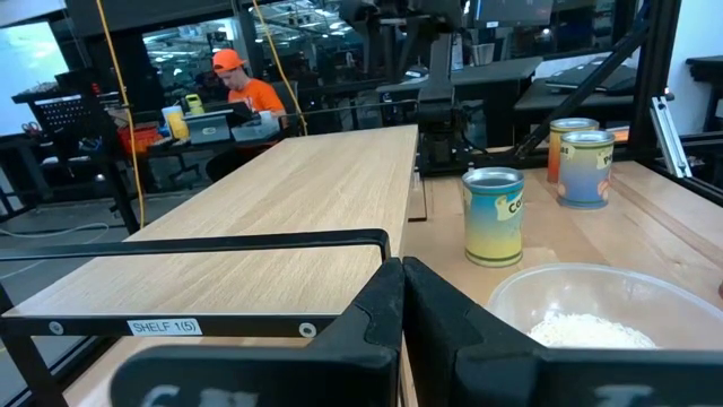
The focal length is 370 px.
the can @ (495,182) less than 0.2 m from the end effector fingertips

no

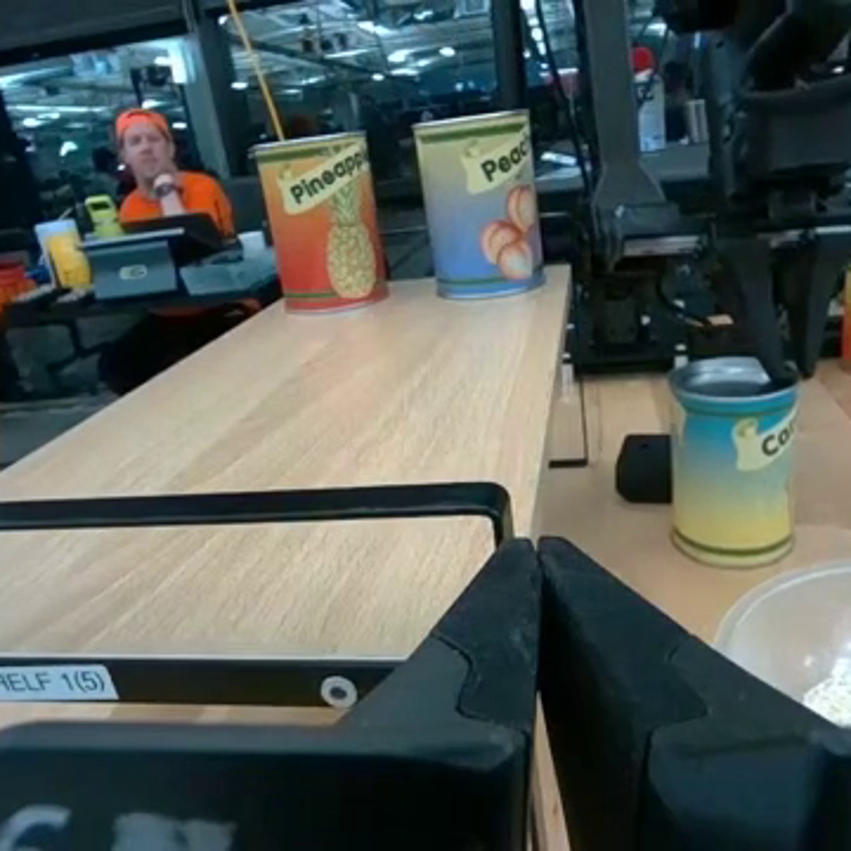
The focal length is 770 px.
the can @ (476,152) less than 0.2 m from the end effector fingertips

no

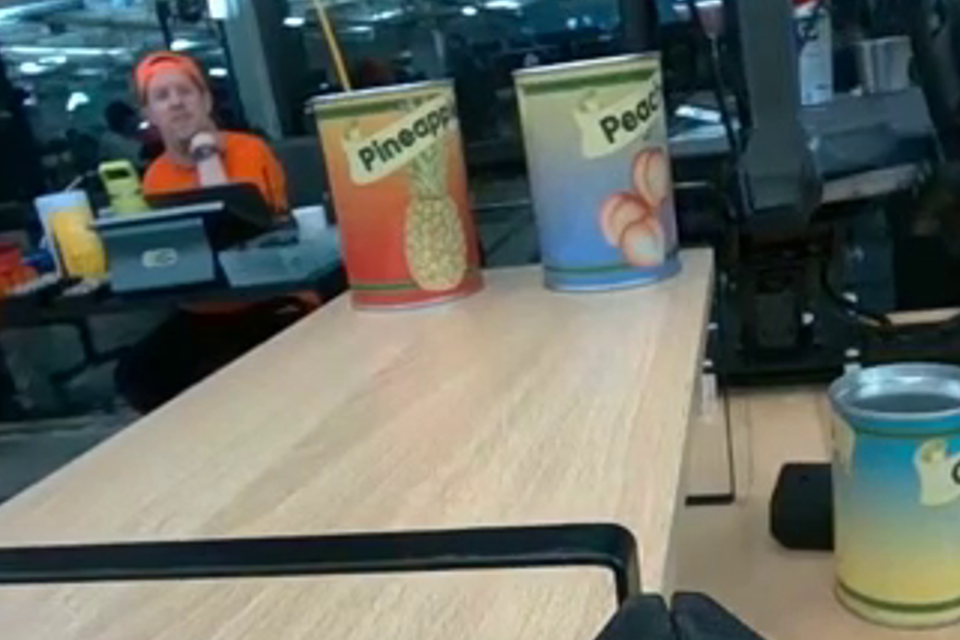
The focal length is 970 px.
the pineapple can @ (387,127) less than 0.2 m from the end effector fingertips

no

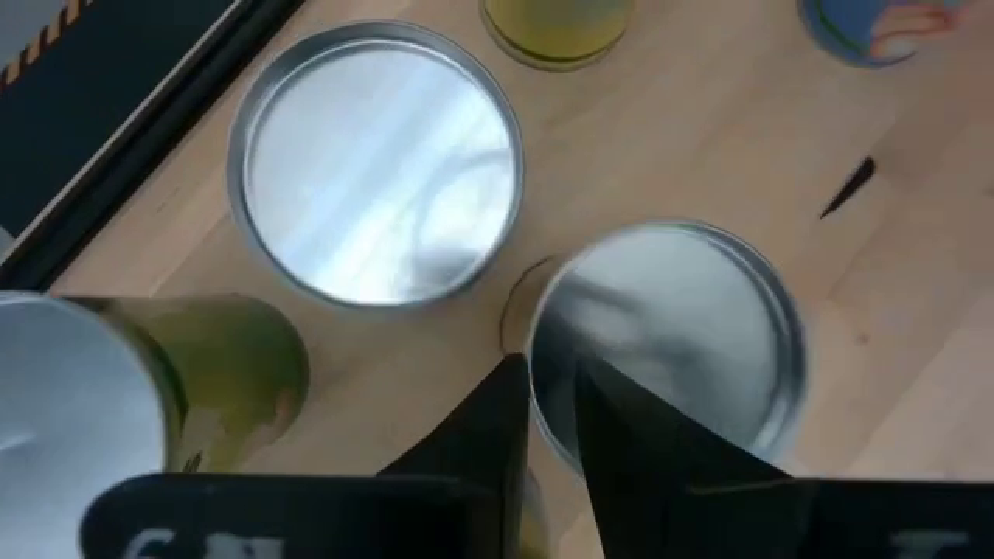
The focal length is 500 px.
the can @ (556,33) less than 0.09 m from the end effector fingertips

no

